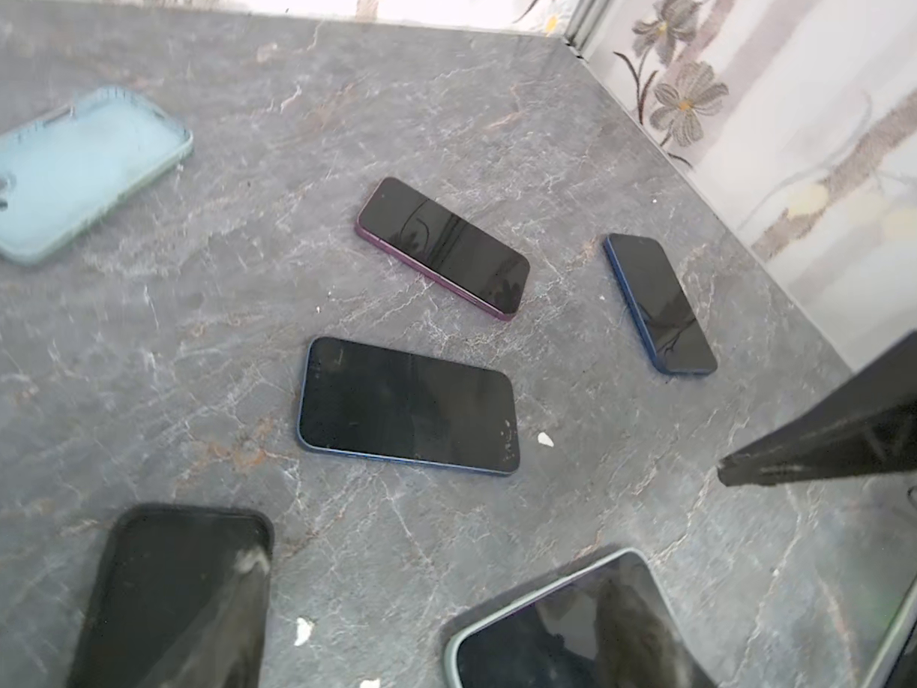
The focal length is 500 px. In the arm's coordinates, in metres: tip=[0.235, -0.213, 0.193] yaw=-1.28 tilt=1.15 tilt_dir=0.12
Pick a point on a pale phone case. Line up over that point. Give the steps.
Pale phone case: at (43, 181)
Spot straight below the gripper: (281, 674)
Offset right in the picture ≈ -0.191 m
Offset up in the picture ≈ 0.242 m
Picture right, in the arm's axes = (cos(yaw), sin(yaw)) = (cos(-1.28), sin(-1.28)) = (0.287, -0.958)
Picture up, in the arm's axes = (-sin(yaw), cos(yaw)) = (0.958, 0.287)
Move = offset right × picture right + offset up × picture up = -0.191 × (0.287, -0.958) + 0.242 × (0.958, 0.287) = (0.177, 0.252) m
Goal = tip + move = (0.235, -0.213) + (0.177, 0.252) = (0.412, 0.039) m
Length of the move = √(0.177² + 0.252²) = 0.308 m
Lined up to begin with (within 0.02 m)? 0.308 ≥ 0.02, so no
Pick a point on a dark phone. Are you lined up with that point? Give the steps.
Dark phone: at (388, 403)
Spot straight below the gripper: (281, 674)
Offset right in the picture ≈ 0.043 m
Offset up in the picture ≈ 0.132 m
Picture right, in the arm's axes = (cos(yaw), sin(yaw)) = (cos(-1.28), sin(-1.28)) = (0.287, -0.958)
Picture up, in the arm's axes = (-sin(yaw), cos(yaw)) = (0.958, 0.287)
Move = offset right × picture right + offset up × picture up = 0.043 × (0.287, -0.958) + 0.132 × (0.958, 0.287) = (0.139, -0.003) m
Goal = tip + move = (0.235, -0.213) + (0.139, -0.003) = (0.374, -0.216) m
Length of the move = √(0.139² + (-0.003)²) = 0.139 m
Lined up (within 0.02 m)? 0.139 ≥ 0.02, so no
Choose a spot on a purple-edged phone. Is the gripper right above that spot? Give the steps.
Purple-edged phone: at (403, 222)
Spot straight below the gripper: (281, 674)
Offset right in the picture ≈ 0.049 m
Offset up in the picture ≈ 0.285 m
Picture right, in the arm's axes = (cos(yaw), sin(yaw)) = (cos(-1.28), sin(-1.28)) = (0.287, -0.958)
Picture up, in the arm's axes = (-sin(yaw), cos(yaw)) = (0.958, 0.287)
Move = offset right × picture right + offset up × picture up = 0.049 × (0.287, -0.958) + 0.285 × (0.958, 0.287) = (0.287, 0.035) m
Goal = tip + move = (0.235, -0.213) + (0.287, 0.035) = (0.522, -0.178) m
Length of the move = √(0.287² + 0.035²) = 0.289 m
Lined up (within 0.02 m)? 0.289 ≥ 0.02, so no
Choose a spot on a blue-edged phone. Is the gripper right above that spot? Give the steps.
Blue-edged phone: at (672, 337)
Spot straight below the gripper: (281, 674)
Offset right in the picture ≈ 0.306 m
Offset up in the picture ≈ 0.238 m
Picture right, in the arm's axes = (cos(yaw), sin(yaw)) = (cos(-1.28), sin(-1.28)) = (0.287, -0.958)
Picture up, in the arm's axes = (-sin(yaw), cos(yaw)) = (0.958, 0.287)
Move = offset right × picture right + offset up × picture up = 0.306 × (0.287, -0.958) + 0.238 × (0.958, 0.287) = (0.316, -0.225) m
Goal = tip + move = (0.235, -0.213) + (0.316, -0.225) = (0.551, -0.438) m
Length of the move = √(0.316² + (-0.225)²) = 0.388 m
Lined up (within 0.02 m)? 0.388 ≥ 0.02, so no
